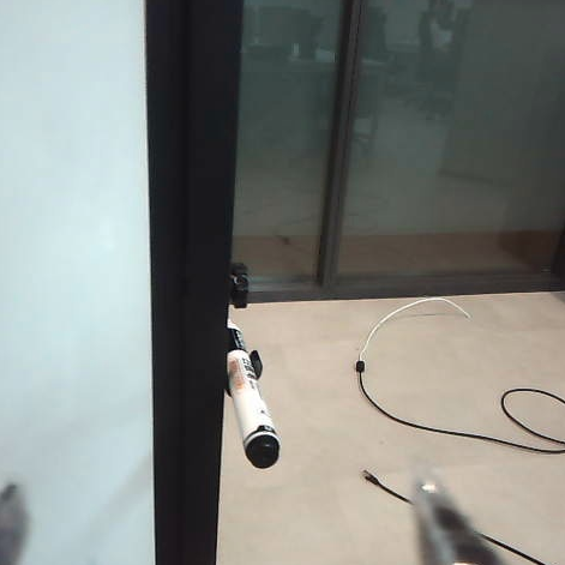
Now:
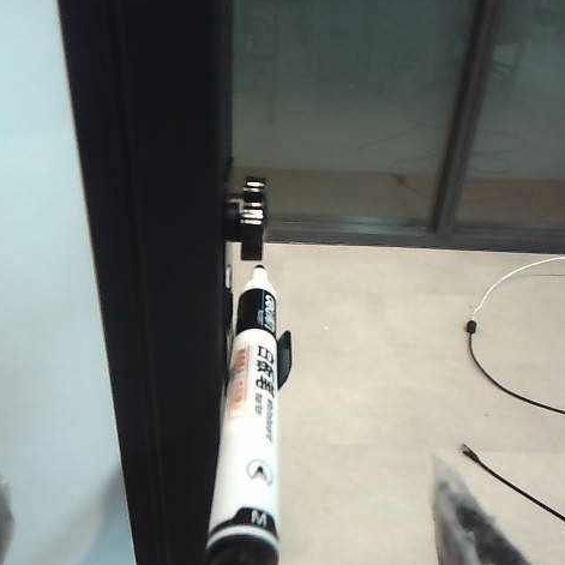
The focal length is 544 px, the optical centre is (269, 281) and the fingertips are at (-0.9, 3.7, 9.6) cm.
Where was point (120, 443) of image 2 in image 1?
[154, 435]
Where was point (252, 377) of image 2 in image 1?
[244, 373]
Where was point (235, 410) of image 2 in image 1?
[240, 389]
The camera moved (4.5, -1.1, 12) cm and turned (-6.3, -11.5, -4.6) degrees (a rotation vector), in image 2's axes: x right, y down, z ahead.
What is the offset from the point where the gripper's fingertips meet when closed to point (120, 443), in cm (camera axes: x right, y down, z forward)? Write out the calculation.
Same point in image 1: (154, 435)
Lens distortion: small
Without the rotation = (154, 435) rotated by (6.3, 11.5, 4.6) degrees = (257, 364)
Parallax in x = 257 - 120 = 137 px
Pixels from centre = 257 - 269 = -12 px
Depth = (focal length * move right - pixels from centre * move ahead) / parallax = (544 * 4.5 - (-12) * 12) / 137 = (2448 - (-144)) / 137 = 2592 / 137 = 18.9 cm
Right of the camera = (x - centre x) * depth / focal length = (120 - 269) * 18.9 / 544 = -5.2 cm
Down from the camera = (y - centre y) * depth / focal length = (443 - 281) * 18.9 / 544 = 5.6 cm
Offset = (right, down, depth) - fingertips = (-5.2, 5.6, 18.9) - (-0.9, 3.7, 9.6) = (-4.3, 1.9, 9.3) cm
Between the fingers? no
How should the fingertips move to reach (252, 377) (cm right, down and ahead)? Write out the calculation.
Same point in image 1: (244, 373)
Lens distortion: small
Without the rotation = (244, 373) rotated by (6.3, 11.5, 4.6) degrees = (349, 315)
Parallax in x = 349 - 252 = 97 px
Pixels from centre = 349 - 269 = 80 px
Depth = (focal length * move right - pixels from centre * move ahead) / parallax = (544 * 4.5 - 80 * 12) / 97 = (2448 - 960) / 97 = 1488 / 97 = 15.3 cm
Right of the camera = (x - centre x) * depth / focal length = (252 - 269) * 15.3 / 544 = -0.5 cm
Down from the camera = (y - centre y) * depth / focal length = (377 - 281) * 15.3 / 544 = 2.7 cm
Offset = (right, down, depth) - fingertips = (-0.5, 2.7, 15.3) - (-0.9, 3.7, 9.6) = (0.4, -1.0, 5.7) cm
Between the fingers? no
